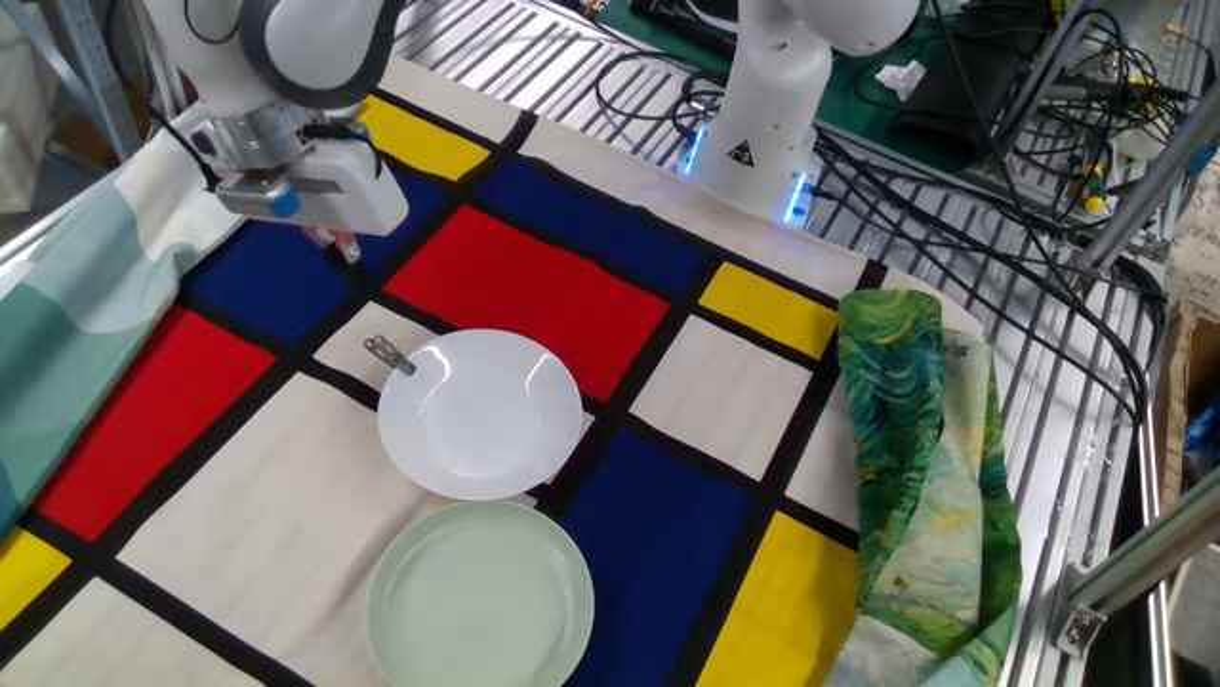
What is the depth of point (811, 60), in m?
0.958
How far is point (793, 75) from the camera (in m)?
0.954
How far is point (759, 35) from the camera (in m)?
0.950
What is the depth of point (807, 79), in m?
0.959
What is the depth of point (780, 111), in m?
0.985
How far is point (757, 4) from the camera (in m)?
0.934
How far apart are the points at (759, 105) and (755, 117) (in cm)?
1.6
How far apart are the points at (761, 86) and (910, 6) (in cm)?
18.7
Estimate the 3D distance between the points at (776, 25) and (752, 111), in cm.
9.6
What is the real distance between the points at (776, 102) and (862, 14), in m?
0.172
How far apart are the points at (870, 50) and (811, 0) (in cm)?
7.8
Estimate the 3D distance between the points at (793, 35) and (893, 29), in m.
0.146
